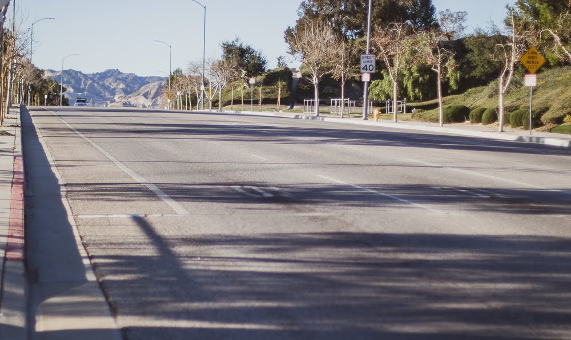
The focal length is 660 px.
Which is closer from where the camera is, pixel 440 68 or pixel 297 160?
pixel 297 160

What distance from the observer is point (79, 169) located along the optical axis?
13.3 metres

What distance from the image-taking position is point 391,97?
5806cm

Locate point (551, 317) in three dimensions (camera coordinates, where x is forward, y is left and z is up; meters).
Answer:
(4.95, -2.00, -1.11)

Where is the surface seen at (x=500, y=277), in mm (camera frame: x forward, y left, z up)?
(5918, -1936, -969)

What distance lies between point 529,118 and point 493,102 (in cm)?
968

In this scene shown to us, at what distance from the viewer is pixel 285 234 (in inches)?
293

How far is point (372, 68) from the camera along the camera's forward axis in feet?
139

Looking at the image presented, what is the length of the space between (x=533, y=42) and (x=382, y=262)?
30851 millimetres

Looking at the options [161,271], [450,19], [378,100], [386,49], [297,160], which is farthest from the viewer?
[450,19]

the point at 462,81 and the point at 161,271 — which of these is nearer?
the point at 161,271

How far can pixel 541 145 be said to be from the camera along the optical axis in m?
23.5

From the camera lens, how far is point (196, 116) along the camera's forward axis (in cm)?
4244

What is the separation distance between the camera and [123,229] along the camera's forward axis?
25.3ft

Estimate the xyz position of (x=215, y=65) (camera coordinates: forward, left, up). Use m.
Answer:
(78.50, 8.35, 12.45)

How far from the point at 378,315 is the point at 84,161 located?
10997mm

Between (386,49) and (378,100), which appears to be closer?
(386,49)

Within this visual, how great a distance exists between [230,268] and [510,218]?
4.29 m

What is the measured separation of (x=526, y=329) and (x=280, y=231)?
134 inches

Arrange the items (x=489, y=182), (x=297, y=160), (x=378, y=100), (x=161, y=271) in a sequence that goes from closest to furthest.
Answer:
(x=161, y=271), (x=489, y=182), (x=297, y=160), (x=378, y=100)

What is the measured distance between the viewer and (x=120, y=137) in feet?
70.8

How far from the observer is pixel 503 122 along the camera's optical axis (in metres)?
32.2

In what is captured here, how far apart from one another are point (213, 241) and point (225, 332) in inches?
103
